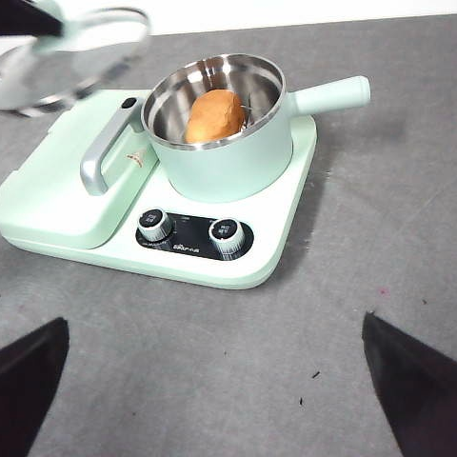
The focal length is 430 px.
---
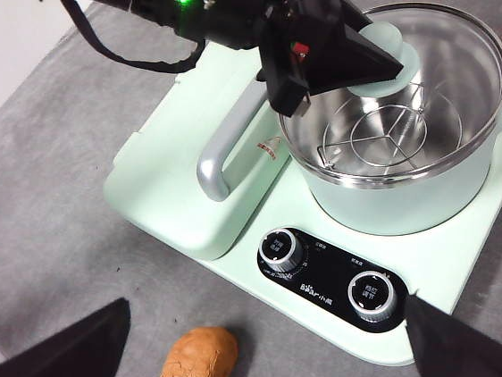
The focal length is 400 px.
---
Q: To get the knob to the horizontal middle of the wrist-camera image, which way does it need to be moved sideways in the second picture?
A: left
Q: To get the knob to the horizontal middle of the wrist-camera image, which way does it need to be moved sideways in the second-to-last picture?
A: right
